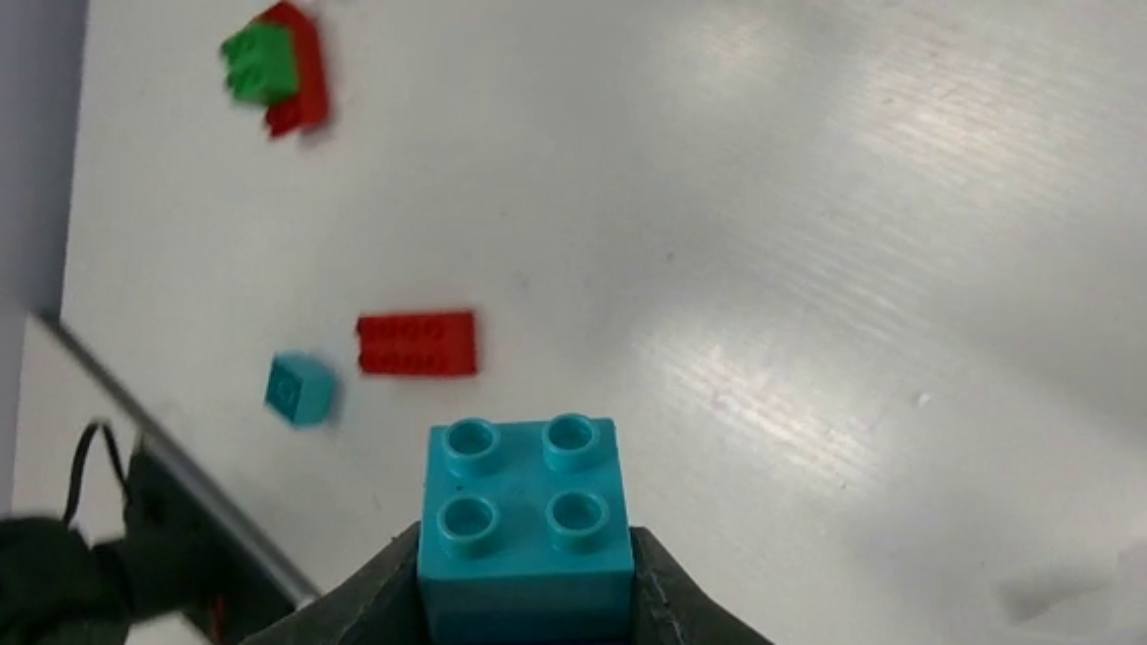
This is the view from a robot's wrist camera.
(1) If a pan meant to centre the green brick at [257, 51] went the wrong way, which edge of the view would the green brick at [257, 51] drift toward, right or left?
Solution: left
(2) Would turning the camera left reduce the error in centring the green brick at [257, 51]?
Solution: yes
